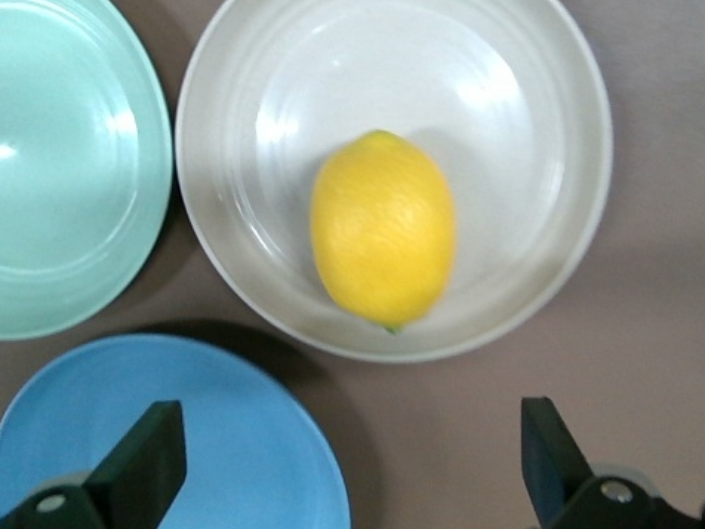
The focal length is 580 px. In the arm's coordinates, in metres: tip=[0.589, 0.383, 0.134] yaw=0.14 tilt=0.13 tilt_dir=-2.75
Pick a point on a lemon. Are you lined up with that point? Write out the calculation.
Lemon: at (384, 227)
Where the gripper would land: (383, 322)
Gap right in the image ≈ 0.002 m
Gap up in the image ≈ 0.040 m
Image right, in the arm's axes = (cos(yaw), sin(yaw)) = (cos(0.14), sin(0.14)) = (0.990, 0.140)
Image up, in the arm's axes = (-sin(yaw), cos(yaw)) = (-0.140, 0.990)
Move = gap right × image right + gap up × image up = 0.002 × (0.990, 0.140) + 0.040 × (-0.140, 0.990) = (-0.004, 0.040) m
Goal = tip + move = (0.589, 0.383) + (-0.004, 0.040) = (0.585, 0.423) m
Distance to move = √((-0.004)² + 0.040²) = 0.040 m
Lined up (within 0.02 m)? 0.040 ≥ 0.02, so no
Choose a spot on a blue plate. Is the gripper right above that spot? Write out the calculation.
Blue plate: at (216, 479)
Where the gripper would land: (383, 322)
Gap right in the image ≈ -0.092 m
Gap up in the image ≈ -0.103 m
Image right, in the arm's axes = (cos(yaw), sin(yaw)) = (cos(0.14), sin(0.14)) = (0.990, 0.140)
Image up, in the arm's axes = (-sin(yaw), cos(yaw)) = (-0.140, 0.990)
Move = gap right × image right + gap up × image up = -0.092 × (0.990, 0.140) + (-0.103) × (-0.140, 0.990) = (-0.077, -0.115) m
Goal = tip + move = (0.589, 0.383) + (-0.077, -0.115) = (0.512, 0.268) m
Distance to move = √((-0.077)² + (-0.115)²) = 0.138 m
Lined up (within 0.02 m)? 0.138 ≥ 0.02, so no
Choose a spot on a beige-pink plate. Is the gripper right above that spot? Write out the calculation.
Beige-pink plate: at (522, 92)
Where the gripper would land: (383, 322)
Gap right in the image ≈ 0.057 m
Gap up in the image ≈ 0.092 m
Image right, in the arm's axes = (cos(yaw), sin(yaw)) = (cos(0.14), sin(0.14)) = (0.990, 0.140)
Image up, in the arm's axes = (-sin(yaw), cos(yaw)) = (-0.140, 0.990)
Move = gap right × image right + gap up × image up = 0.057 × (0.990, 0.140) + 0.092 × (-0.140, 0.990) = (0.044, 0.099) m
Goal = tip + move = (0.589, 0.383) + (0.044, 0.099) = (0.633, 0.482) m
Distance to move = √(0.044² + 0.099²) = 0.108 m
Lined up (within 0.02 m)? 0.108 ≥ 0.02, so no
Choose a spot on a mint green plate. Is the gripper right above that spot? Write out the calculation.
Mint green plate: at (25, 137)
Where the gripper would land: (383, 322)
Gap right in the image ≈ -0.191 m
Gap up in the image ≈ 0.072 m
Image right, in the arm's axes = (cos(yaw), sin(yaw)) = (cos(0.14), sin(0.14)) = (0.990, 0.140)
Image up, in the arm's axes = (-sin(yaw), cos(yaw)) = (-0.140, 0.990)
Move = gap right × image right + gap up × image up = -0.191 × (0.990, 0.140) + 0.072 × (-0.140, 0.990) = (-0.199, 0.045) m
Goal = tip + move = (0.589, 0.383) + (-0.199, 0.045) = (0.390, 0.428) m
Distance to move = √((-0.199)² + 0.045²) = 0.204 m
Lined up (within 0.02 m)? 0.204 ≥ 0.02, so no
